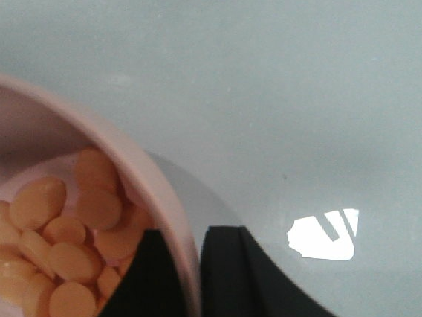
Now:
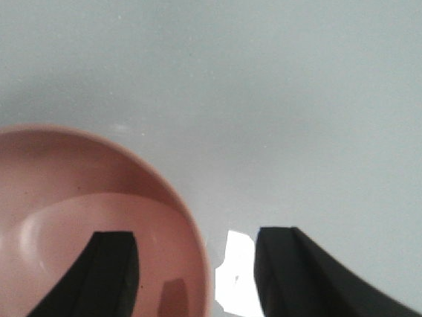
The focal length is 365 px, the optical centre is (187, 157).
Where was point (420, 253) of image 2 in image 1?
out of view
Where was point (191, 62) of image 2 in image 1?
out of view
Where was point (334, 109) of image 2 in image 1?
out of view
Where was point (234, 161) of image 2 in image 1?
[246, 57]
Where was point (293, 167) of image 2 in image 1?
[331, 43]
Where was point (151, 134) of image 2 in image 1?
[130, 50]
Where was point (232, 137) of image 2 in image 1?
[235, 24]
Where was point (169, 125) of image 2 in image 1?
[149, 31]
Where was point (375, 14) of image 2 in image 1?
out of view
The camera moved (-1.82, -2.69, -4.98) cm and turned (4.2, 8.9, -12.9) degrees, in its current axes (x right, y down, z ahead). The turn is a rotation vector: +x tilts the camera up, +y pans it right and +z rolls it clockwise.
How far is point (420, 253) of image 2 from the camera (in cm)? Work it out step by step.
Same point in image 1: out of view, so can't triangulate
Estimated depth ≈ 20.0 cm
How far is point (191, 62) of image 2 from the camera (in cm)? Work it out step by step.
Same point in image 1: out of view, so can't triangulate
Estimated depth ≈ 19.5 cm
